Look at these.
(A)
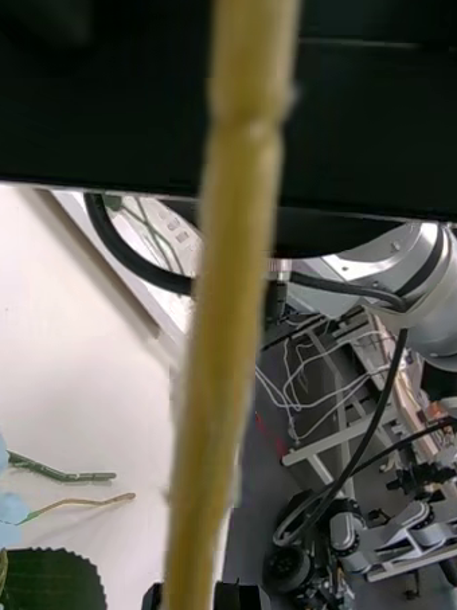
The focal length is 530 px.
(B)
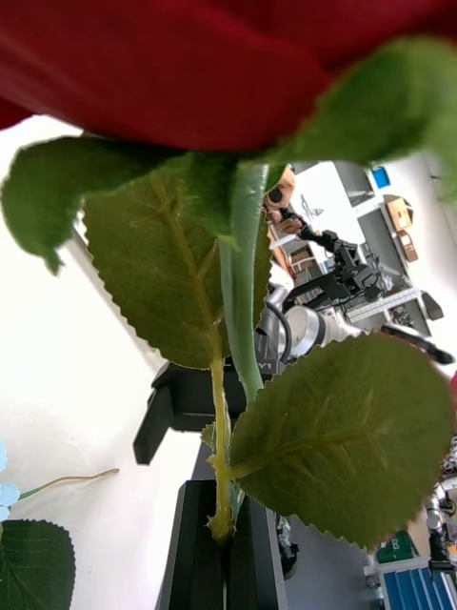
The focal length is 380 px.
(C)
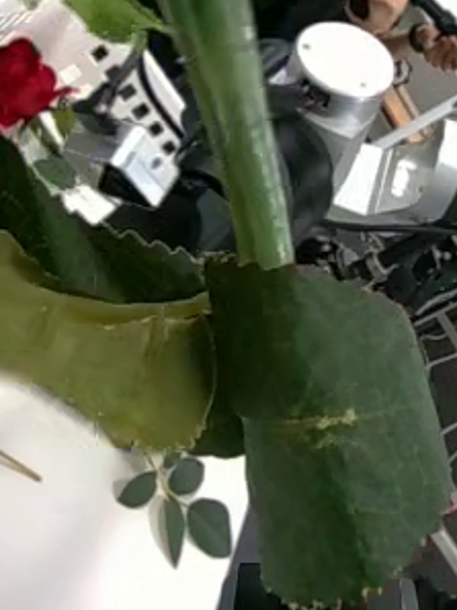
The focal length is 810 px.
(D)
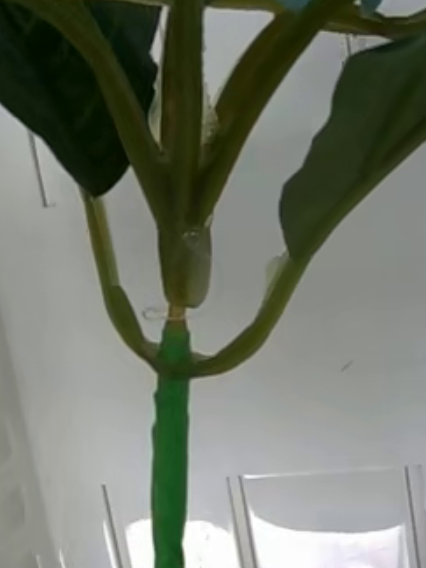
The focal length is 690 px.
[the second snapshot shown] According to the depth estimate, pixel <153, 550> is 523 mm from the camera.
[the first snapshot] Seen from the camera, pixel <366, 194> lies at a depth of 71 mm.
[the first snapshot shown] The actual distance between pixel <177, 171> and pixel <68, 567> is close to 276 mm.
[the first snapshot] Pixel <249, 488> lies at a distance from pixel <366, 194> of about 2532 mm.
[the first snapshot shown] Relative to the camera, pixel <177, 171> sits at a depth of 71 mm.
